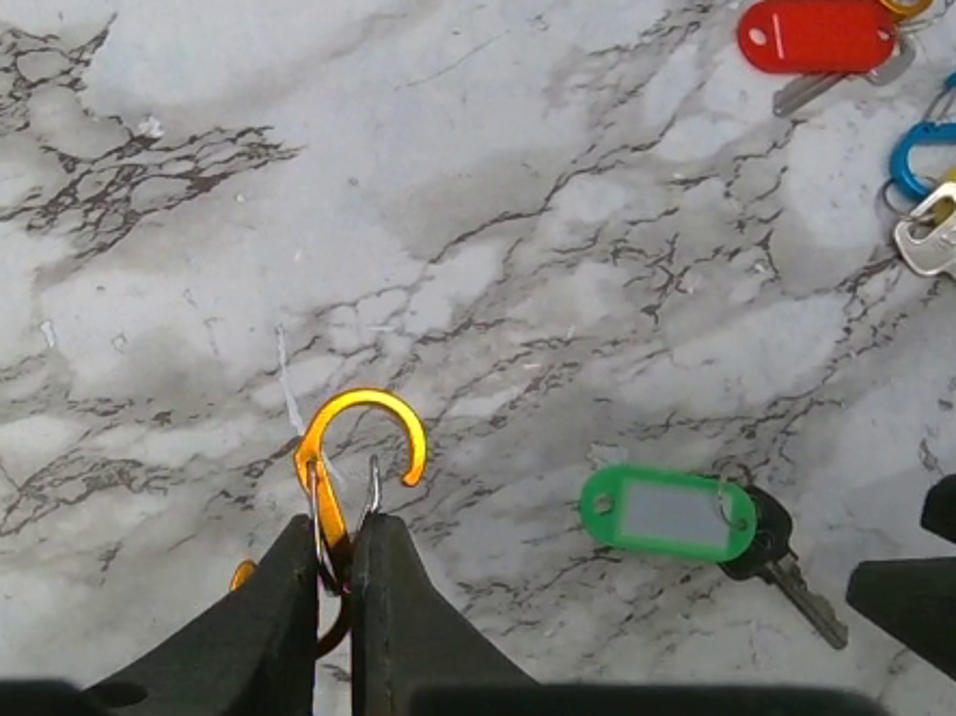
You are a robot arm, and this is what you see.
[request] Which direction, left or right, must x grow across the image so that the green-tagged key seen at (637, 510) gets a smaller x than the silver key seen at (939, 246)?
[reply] right
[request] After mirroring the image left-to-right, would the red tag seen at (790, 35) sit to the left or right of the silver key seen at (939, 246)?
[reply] right
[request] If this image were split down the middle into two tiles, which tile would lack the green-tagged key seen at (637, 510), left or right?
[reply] left
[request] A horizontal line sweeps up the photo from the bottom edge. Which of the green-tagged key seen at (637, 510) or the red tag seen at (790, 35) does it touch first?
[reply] the green-tagged key
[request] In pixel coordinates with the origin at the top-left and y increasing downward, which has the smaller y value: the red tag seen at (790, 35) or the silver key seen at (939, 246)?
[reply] the red tag
